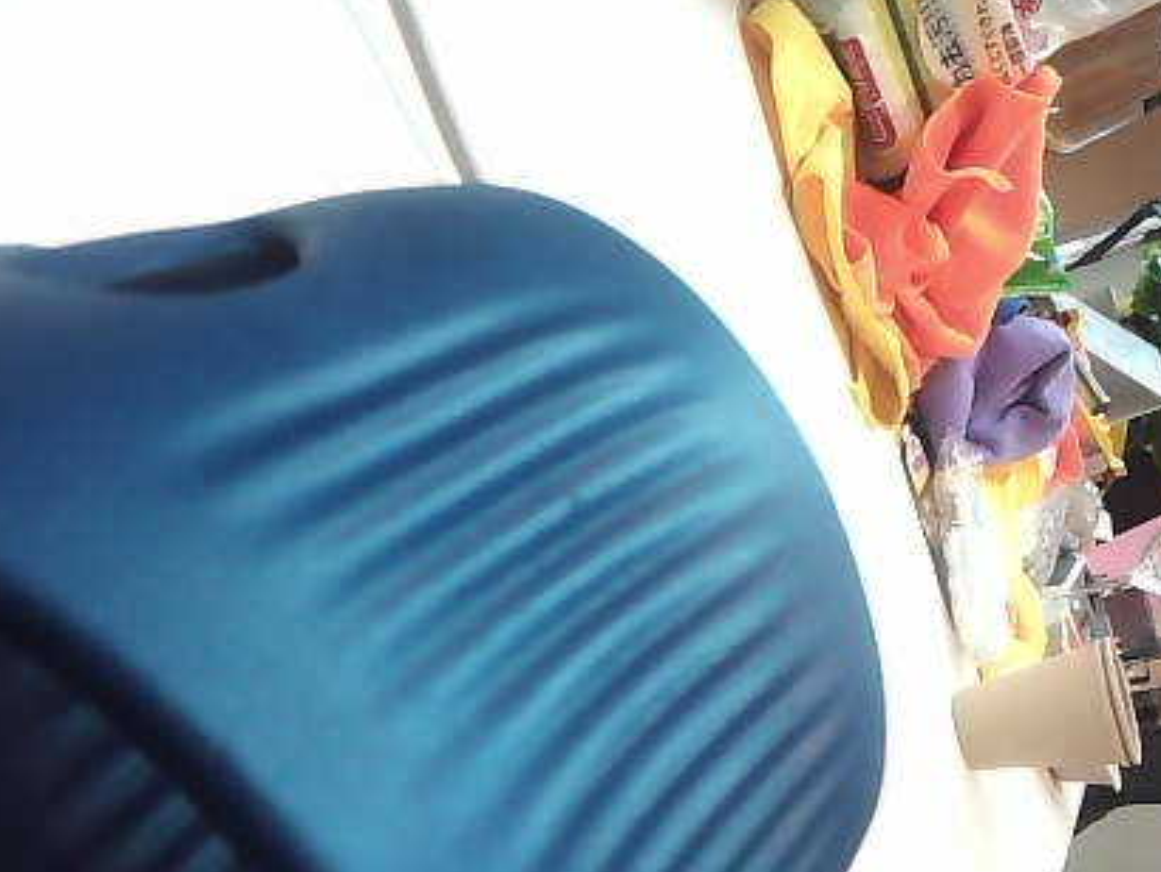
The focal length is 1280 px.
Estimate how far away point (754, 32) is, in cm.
70.4
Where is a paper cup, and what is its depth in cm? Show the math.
Pixel: (1063, 712)
Opposite edges: (1034, 664), (1053, 764)
Size in the image = √((1053 - 1034)² + (764 - 664)²) = 102 px
True size ≈ 6.2 cm
Distance = focal length × true size / size in the image = 1280 × 6.2 / 102 = 77.8 cm
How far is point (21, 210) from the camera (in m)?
0.212
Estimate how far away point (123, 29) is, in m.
0.246
